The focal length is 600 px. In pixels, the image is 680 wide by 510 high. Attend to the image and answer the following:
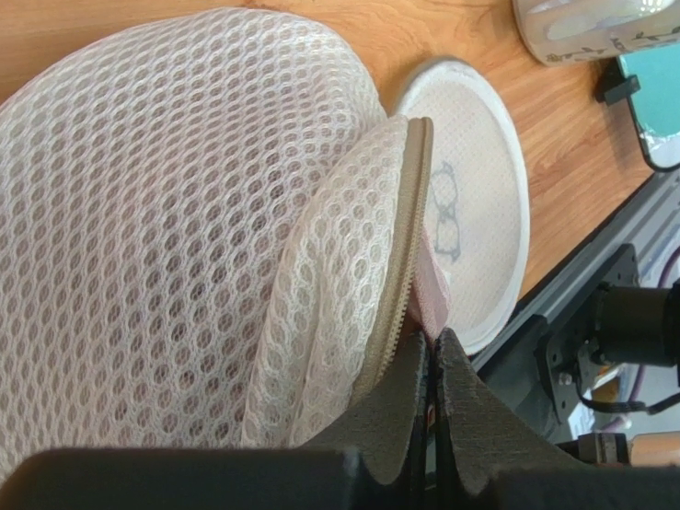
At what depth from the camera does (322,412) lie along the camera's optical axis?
11.8 centimetres

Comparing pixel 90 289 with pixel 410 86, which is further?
pixel 410 86

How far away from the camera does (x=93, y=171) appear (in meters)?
0.144

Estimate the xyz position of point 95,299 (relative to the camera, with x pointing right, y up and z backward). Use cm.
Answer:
(-5.2, -1.0, -13.7)

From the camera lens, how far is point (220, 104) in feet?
0.482

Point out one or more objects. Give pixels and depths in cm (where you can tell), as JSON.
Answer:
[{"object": "pink bra", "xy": [431, 293], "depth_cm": 14.5}, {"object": "domed beige-white mesh pouch", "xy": [142, 207]}, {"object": "dark bra pictogram", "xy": [447, 237], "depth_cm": 32.2}]

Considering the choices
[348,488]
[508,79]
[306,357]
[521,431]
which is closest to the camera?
[348,488]

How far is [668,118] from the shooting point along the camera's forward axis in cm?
48.1

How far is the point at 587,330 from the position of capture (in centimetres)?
44.3

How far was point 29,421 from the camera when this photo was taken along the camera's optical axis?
0.142 m

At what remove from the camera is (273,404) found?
4.75 inches

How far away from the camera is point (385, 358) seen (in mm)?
121

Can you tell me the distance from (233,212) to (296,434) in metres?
0.048

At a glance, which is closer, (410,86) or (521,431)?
(521,431)

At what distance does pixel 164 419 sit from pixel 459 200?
233 millimetres

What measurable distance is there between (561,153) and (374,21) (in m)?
0.212

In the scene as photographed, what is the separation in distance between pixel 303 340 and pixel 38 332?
62 millimetres

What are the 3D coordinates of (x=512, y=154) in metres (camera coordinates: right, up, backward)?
(0.106, 0.062, -0.358)
